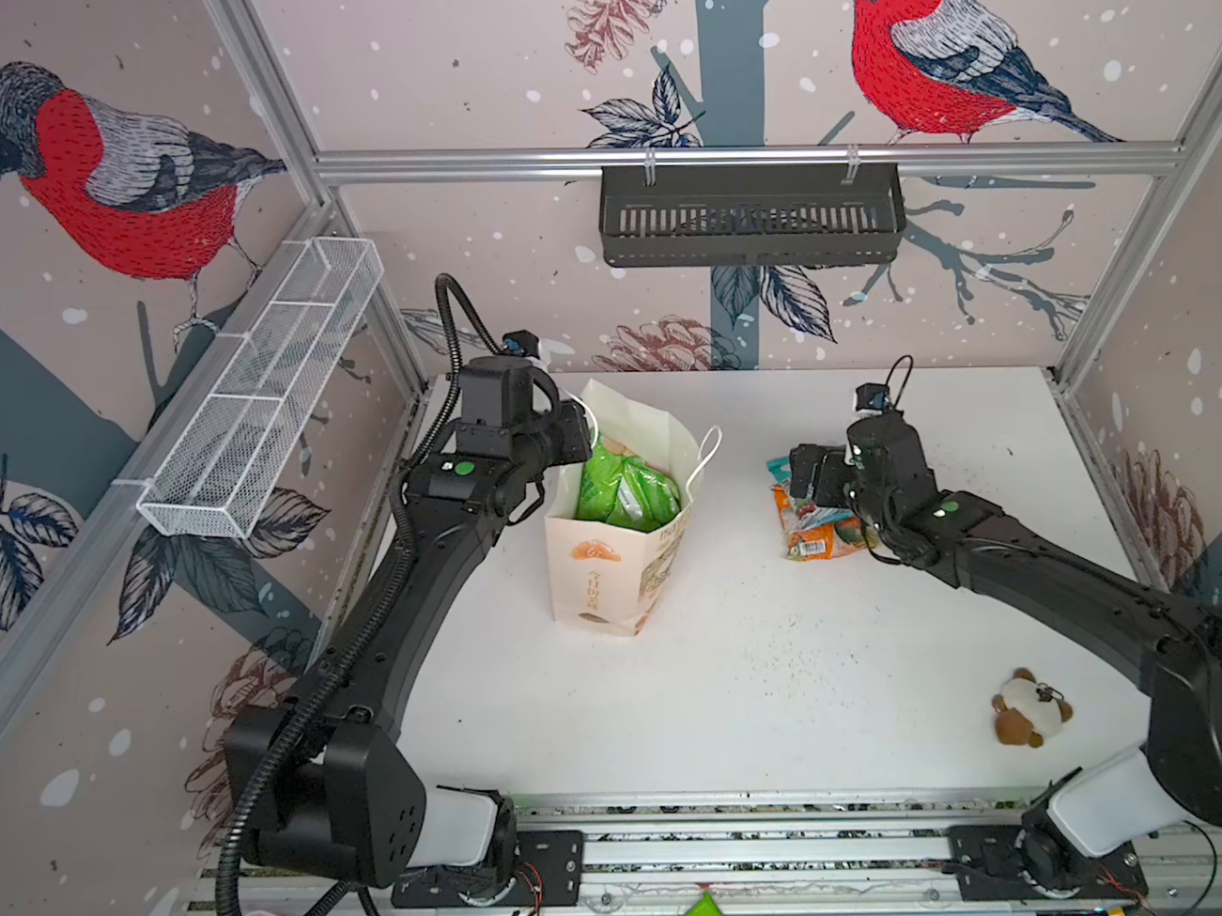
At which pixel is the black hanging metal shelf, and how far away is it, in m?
(716, 220), 1.067 m
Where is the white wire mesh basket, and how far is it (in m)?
(332, 280), 0.933 m
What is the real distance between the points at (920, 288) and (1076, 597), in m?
0.732
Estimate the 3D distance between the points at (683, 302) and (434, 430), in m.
0.619
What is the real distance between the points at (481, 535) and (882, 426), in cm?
38.4
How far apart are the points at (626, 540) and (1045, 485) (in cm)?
71.2
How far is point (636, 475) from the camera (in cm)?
88.8
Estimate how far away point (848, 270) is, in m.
1.113
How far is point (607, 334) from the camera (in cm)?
121.1
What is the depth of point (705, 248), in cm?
106.5
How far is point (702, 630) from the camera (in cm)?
92.5
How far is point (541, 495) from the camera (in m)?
0.694
